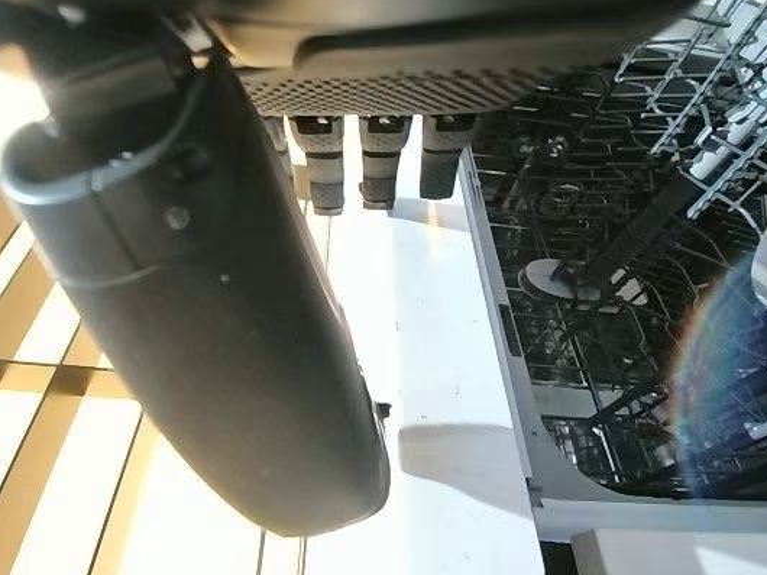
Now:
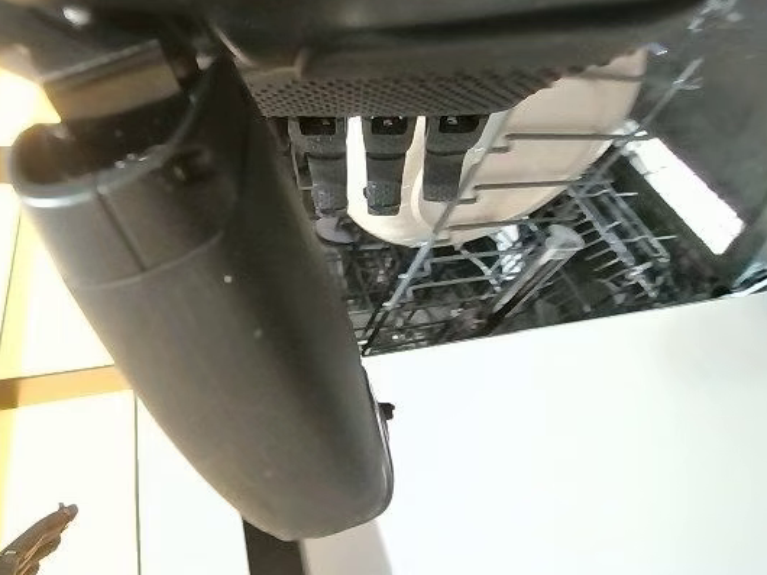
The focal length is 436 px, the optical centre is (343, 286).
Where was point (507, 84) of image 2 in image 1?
on the gripper
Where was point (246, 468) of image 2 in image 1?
on the gripper
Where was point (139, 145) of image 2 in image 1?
on the gripper
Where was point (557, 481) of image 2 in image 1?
out of view
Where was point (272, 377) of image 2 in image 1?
on the gripper
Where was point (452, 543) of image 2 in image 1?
out of view
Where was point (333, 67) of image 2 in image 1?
on the gripper
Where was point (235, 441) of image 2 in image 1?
on the gripper
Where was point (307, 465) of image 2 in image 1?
on the gripper
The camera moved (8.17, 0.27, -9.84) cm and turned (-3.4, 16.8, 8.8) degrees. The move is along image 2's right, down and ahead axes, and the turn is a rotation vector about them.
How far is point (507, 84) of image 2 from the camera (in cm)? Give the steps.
In image 1: it moves with the camera, so can't triangulate
Estimated depth ≈ 7.4 cm
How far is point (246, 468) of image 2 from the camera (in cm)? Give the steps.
In image 1: it moves with the camera, so can't triangulate
Estimated depth ≈ 7.0 cm
